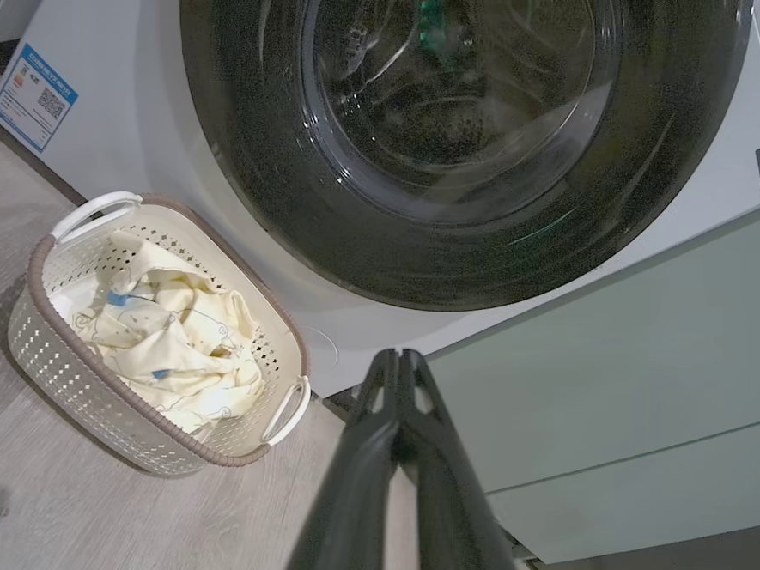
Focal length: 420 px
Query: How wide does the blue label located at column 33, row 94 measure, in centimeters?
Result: 8
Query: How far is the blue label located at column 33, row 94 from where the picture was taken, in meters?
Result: 0.44
